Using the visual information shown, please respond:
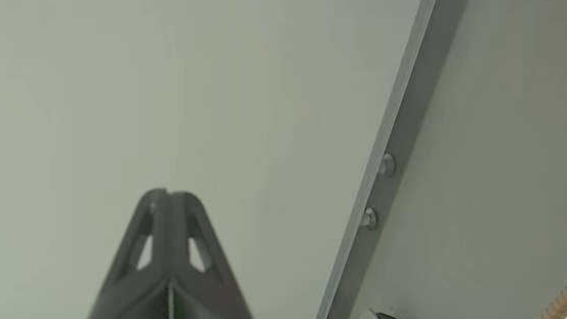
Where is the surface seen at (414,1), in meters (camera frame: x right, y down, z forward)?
(0.164, -0.204, 0.708)

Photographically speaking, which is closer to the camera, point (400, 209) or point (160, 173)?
point (160, 173)

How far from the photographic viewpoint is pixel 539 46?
0.65 m

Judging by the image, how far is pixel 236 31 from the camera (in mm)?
648

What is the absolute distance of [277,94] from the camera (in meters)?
0.71

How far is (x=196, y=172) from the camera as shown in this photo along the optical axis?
0.73 m

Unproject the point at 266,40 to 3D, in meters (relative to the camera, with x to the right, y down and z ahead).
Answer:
(-0.023, -0.154, 0.667)

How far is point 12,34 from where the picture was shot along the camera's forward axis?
548mm

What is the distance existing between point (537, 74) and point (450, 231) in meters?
0.24

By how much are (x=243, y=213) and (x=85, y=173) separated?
25.5 cm

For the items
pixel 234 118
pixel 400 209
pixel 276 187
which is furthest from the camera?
pixel 400 209

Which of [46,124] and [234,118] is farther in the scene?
[234,118]

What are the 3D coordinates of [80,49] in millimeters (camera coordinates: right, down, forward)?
(-249, -138, 588)

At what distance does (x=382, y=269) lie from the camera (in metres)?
0.92

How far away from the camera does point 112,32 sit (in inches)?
23.33

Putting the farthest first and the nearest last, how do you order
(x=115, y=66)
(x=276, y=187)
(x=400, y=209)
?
(x=400, y=209) > (x=276, y=187) > (x=115, y=66)

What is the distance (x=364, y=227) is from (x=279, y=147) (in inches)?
11.77

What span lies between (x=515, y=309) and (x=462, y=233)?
116 mm

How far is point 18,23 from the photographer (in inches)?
21.49

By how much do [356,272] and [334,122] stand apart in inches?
13.48

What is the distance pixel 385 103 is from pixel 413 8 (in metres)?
0.13

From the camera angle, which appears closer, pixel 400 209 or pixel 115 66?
pixel 115 66

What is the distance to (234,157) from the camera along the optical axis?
739 millimetres
